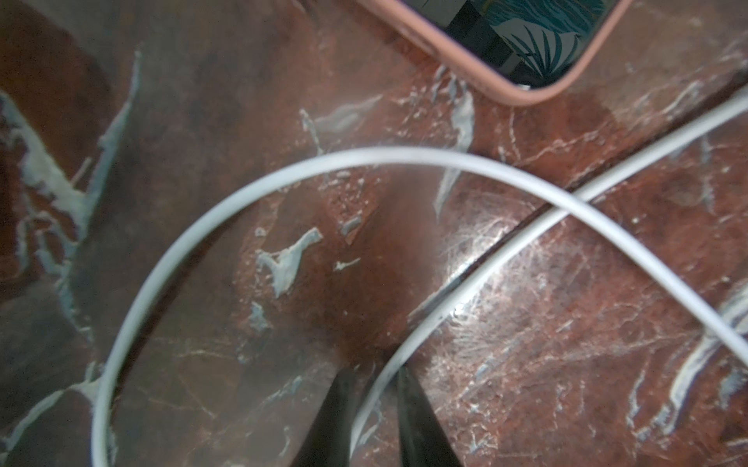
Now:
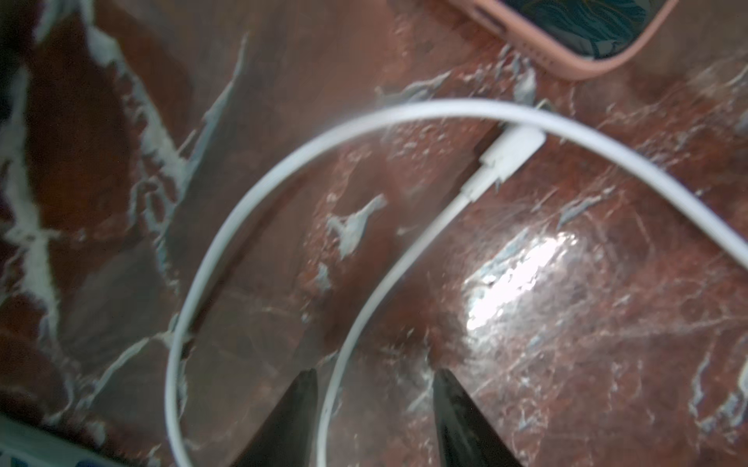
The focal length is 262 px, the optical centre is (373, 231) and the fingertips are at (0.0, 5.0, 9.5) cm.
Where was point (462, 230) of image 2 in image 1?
[404, 263]
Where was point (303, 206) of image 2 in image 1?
[229, 242]
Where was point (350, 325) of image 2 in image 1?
[292, 364]
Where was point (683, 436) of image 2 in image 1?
[622, 446]
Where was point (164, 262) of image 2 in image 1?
[70, 307]
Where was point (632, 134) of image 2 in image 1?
[572, 162]
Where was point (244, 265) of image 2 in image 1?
[170, 309]
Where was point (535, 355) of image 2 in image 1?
[483, 382]
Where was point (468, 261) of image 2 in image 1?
[412, 294]
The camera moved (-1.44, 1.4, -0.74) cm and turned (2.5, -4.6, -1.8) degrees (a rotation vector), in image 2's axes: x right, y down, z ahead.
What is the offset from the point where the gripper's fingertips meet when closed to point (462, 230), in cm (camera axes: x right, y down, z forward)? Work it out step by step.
Same point in image 1: (404, 263)
Lens distortion: small
Without the rotation = (404, 263) rotated by (-2.5, 4.6, 1.8) degrees = (425, 276)
Shift in y = 276 − 230 = 46 px
Pixels from centre = 276 − 231 = 45 px
Depth = (focal length × move down − pixels from centre × move ahead) ÷ shift = (262 × 1.4 − 45 × (-0.74)) ÷ 46 = (366.8 − (-33.3)) ÷ 46 = 400.1 ÷ 46 = 8.7 cm
Right of the camera = (x − centre x) × depth ÷ focal length = (462 − 373) × 8.7 ÷ 262 = 3.0 cm
Down from the camera = (y − centre y) × depth ÷ focal length = (230 − 231) × 8.7 ÷ 262 = 0.0 cm
Offset = (right, down, depth) − fingertips = (3.0, 0.0, 8.7) − (0.0, 5.0, 9.5) = (3.0, -5.0, -0.8) cm
Between the fingers? no
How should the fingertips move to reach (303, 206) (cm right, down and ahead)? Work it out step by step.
Same point in image 1: (229, 242)
Lens distortion: small
Without the rotation = (229, 242) rotated by (-2.5, 4.6, 1.8) degrees = (255, 249)
Shift in x = 255 − 303 = -48 px
Pixels from centre = 255 − 373 = -118 px
Depth = (focal length × move right − pixels from centre × move ahead) ÷ shift = (262 × (-1.44) − (-118) × (-0.74)) ÷ (-48) = (-377.28 − 87.32) ÷ (-48) = -464.6 ÷ (-48) = 9.7 cm
Right of the camera = (x − centre x) × depth ÷ focal length = (303 − 373) × 9.7 ÷ 262 = -2.6 cm
Down from the camera = (y − centre y) × depth ÷ focal length = (206 − 231) × 9.7 ÷ 262 = -0.9 cm
Offset = (right, down, depth) − fingertips = (-2.6, -0.9, 9.7) − (0.0, 5.0, 9.5) = (-2.6, -5.9, 0.2) cm
Between the fingers? no
